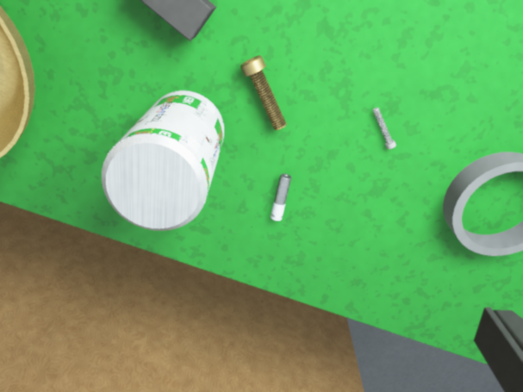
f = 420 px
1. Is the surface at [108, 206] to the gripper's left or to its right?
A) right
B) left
B
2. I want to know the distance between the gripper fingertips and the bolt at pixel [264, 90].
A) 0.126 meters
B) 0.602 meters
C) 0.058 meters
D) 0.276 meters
D
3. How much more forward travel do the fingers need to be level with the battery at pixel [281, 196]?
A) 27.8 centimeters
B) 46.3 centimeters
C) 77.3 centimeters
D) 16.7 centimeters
A
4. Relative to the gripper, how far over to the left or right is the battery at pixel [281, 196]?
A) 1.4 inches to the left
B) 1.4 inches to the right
B
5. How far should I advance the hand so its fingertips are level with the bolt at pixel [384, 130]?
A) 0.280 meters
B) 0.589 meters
A
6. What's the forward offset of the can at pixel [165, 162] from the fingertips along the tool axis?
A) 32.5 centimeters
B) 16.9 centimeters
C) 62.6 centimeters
B
